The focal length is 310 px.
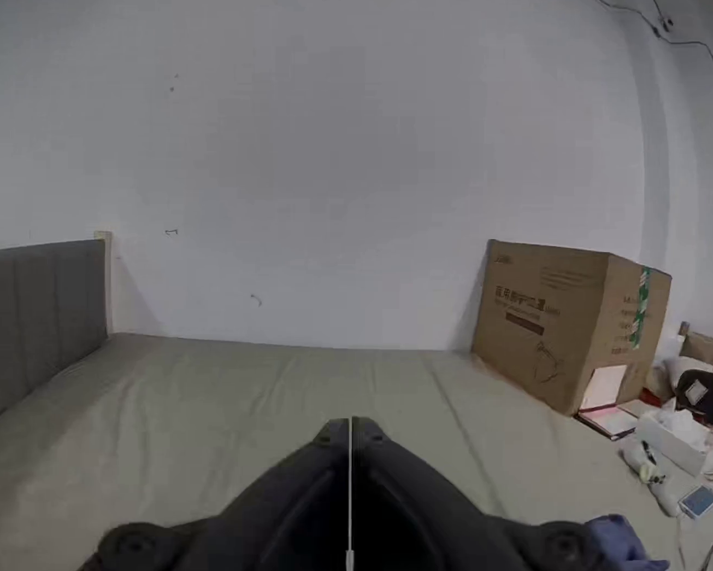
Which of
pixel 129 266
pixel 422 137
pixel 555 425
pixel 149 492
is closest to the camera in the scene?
pixel 149 492

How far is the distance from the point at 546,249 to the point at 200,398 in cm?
113.9

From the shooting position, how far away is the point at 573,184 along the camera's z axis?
128.2 centimetres

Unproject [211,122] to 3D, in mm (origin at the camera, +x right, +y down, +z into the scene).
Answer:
(-515, -591, 942)

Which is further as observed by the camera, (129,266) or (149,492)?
(129,266)

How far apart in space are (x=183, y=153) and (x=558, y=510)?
143.1 cm

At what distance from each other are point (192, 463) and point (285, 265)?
758 millimetres

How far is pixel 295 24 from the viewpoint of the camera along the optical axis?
92.9 centimetres

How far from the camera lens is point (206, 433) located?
1.754ft

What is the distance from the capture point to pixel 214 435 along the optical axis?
53.8 centimetres

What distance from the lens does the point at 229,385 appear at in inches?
29.65

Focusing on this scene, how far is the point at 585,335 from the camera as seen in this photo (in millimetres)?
741

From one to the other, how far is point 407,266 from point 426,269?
84 millimetres

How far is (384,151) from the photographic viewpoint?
3.610ft

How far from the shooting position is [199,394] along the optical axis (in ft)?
2.23

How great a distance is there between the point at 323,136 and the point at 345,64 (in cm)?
32.2

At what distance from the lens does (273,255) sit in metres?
1.08

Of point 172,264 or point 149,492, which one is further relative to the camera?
point 172,264

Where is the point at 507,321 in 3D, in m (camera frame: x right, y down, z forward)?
(0.586, 0.138, 1.113)

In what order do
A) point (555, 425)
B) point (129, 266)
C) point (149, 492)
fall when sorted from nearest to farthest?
1. point (149, 492)
2. point (555, 425)
3. point (129, 266)

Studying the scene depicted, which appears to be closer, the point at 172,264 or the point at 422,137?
the point at 172,264

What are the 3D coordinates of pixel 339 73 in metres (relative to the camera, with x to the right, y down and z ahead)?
(-0.059, -0.807, 1.007)

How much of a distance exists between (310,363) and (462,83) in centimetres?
128.3
